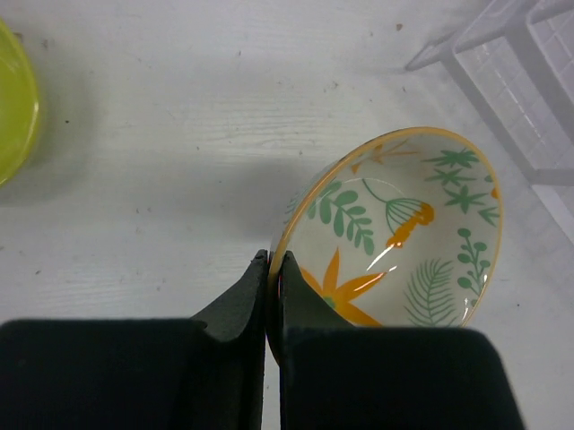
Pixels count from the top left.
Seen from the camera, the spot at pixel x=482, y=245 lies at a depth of one hundred sixty-five millimetres.
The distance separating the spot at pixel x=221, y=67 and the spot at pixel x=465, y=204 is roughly one hundred eighty-two millimetres.
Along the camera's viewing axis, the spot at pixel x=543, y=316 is three hundred fifty-five millimetres out.
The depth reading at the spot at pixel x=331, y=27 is two hundred fifty-seven millimetres.
